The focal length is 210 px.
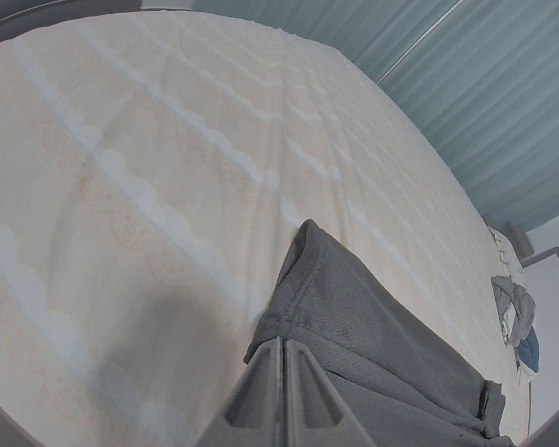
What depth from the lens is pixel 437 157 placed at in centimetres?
86.3

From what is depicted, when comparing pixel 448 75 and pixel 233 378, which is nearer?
pixel 233 378

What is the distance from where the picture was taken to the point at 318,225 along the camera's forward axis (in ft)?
0.565

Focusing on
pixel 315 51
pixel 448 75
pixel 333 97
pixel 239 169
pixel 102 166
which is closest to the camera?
pixel 102 166

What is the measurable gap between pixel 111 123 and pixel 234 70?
0.190 m

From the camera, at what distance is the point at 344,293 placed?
0.138 meters

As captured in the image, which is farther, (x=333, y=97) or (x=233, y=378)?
(x=333, y=97)

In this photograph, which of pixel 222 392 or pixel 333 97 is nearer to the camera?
pixel 222 392

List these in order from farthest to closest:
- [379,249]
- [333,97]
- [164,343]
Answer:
[333,97], [379,249], [164,343]

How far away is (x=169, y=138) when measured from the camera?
138 mm

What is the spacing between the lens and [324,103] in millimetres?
327

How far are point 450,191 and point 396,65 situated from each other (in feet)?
3.032

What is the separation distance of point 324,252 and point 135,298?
11.7 cm

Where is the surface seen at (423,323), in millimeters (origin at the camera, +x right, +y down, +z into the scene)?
(150, 103, 180)

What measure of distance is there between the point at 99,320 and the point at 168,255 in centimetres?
4.6

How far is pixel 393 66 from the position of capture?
1023mm

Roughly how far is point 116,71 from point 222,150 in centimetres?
14.0

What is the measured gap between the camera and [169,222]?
11.1cm

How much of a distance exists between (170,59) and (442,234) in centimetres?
51.5

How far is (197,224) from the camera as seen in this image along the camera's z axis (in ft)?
0.391

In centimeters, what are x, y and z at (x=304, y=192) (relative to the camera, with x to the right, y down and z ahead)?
(2.2, -2.8, 18.4)

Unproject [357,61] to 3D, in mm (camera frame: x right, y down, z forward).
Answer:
(482, -1033, 1107)

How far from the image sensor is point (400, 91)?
1.085 metres
